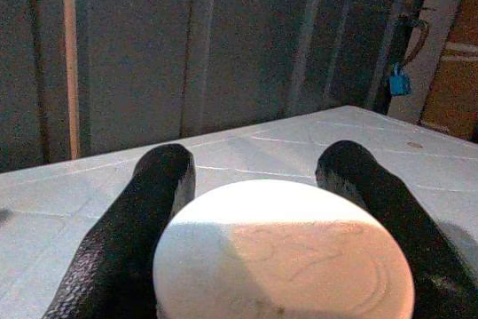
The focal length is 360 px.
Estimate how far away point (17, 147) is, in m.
0.36
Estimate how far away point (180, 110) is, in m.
0.46
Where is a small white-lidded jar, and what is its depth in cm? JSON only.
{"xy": [283, 263], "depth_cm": 5.7}
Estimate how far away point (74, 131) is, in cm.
40.0
